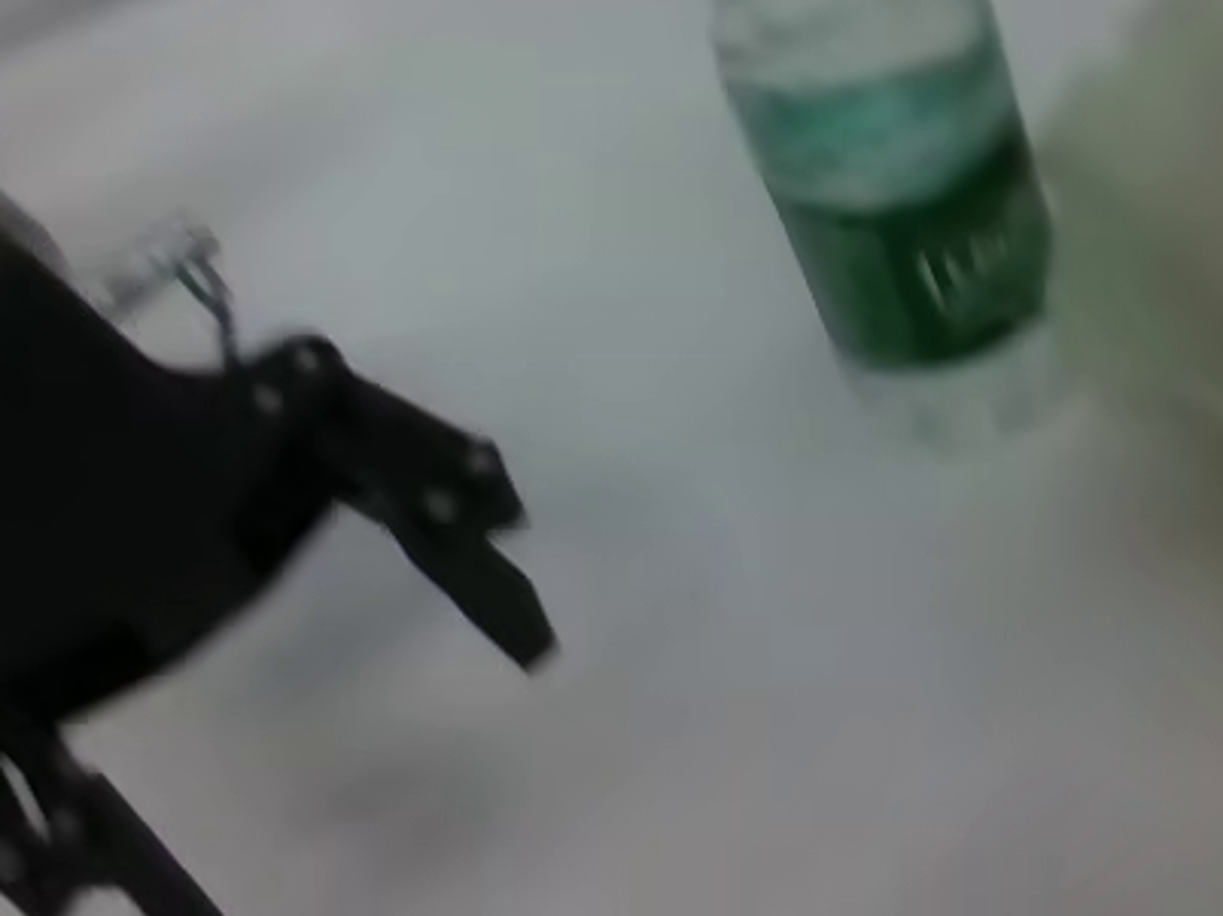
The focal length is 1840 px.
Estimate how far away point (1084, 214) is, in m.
0.410
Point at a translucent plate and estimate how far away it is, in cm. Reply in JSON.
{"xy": [1178, 141], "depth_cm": 43.5}
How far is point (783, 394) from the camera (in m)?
0.467
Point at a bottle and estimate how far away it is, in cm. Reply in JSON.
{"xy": [862, 59], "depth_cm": 36.7}
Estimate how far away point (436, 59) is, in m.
0.649
